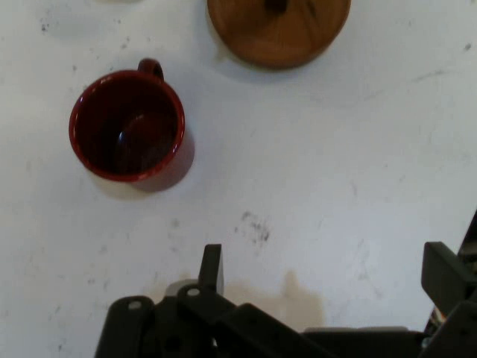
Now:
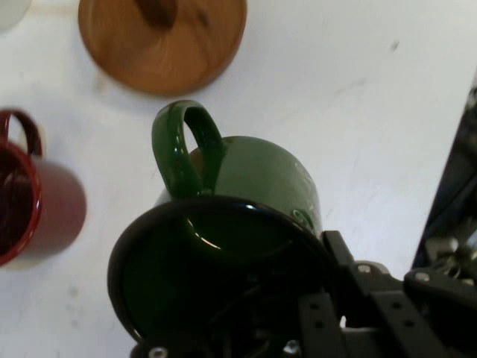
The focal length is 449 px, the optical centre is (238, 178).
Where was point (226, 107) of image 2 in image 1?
[322, 84]
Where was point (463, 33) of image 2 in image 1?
out of view
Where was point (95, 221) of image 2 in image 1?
[200, 167]
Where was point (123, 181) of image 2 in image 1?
[227, 136]
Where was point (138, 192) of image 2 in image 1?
[239, 146]
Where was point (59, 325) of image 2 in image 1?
[160, 250]
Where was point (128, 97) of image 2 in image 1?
[238, 67]
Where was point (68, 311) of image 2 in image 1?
[169, 239]
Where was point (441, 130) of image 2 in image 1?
out of view
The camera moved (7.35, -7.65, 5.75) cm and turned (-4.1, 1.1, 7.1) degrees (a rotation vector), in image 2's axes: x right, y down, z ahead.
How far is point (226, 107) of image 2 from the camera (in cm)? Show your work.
Match in image 1: (322, 84)
Lens distortion: small
With the camera's turn undone = (322, 84) rotated by (4.1, -1.1, -7.1) degrees = (300, 41)
Disparity in x = 300 - 226 = 74 px
Pixels from centre = 300 - 238 = 62 px
Depth = (focal length · move right - pixels from centre · move ahead) / disparity = (449 · 7.35 - 62 · 5.75) / 74 = (3300.15 - 356.5) / 74 = 2943.65 / 74 = 39.8 cm
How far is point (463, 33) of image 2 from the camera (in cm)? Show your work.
Match in image 1: out of view, so can't triangulate
Depth by eye ≈ 38.9 cm
